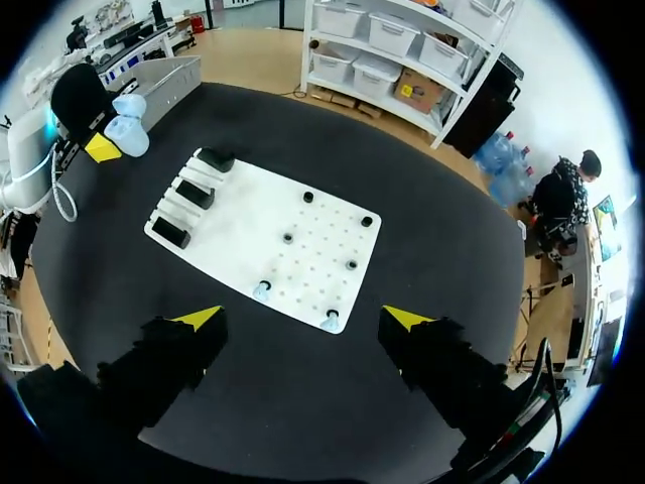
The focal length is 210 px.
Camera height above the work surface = 0.248 metres.
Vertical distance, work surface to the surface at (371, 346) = 0.000 metres.
